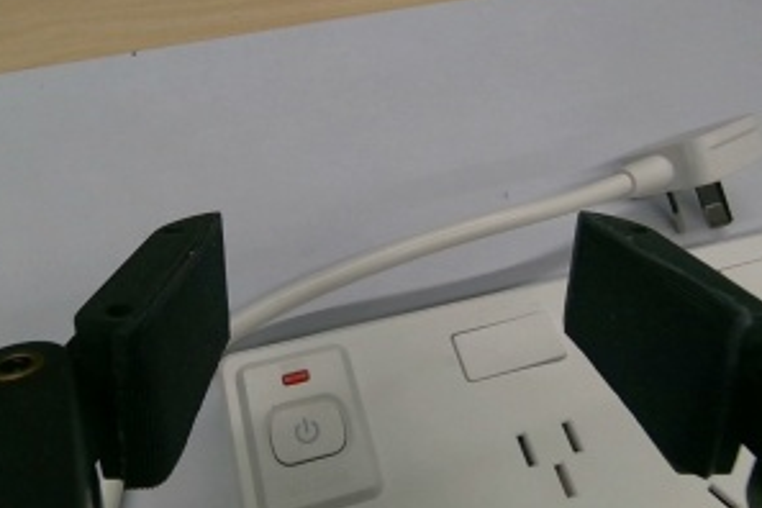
> The plug and the red light: which is further from the camera? Answer in JSON.
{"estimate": "plug"}
> Is the power button more than 2 in in width? Answer in JSON.
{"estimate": false}
